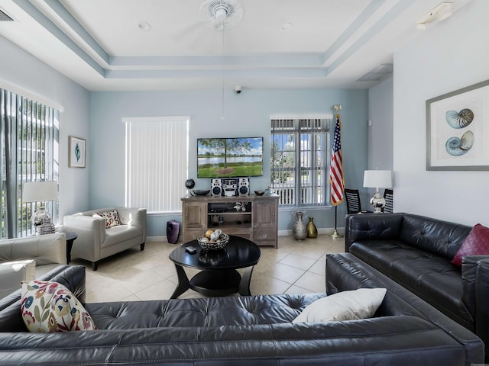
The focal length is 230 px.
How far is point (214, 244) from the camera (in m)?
2.510
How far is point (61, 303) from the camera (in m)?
0.990
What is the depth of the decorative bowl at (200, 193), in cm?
418.8
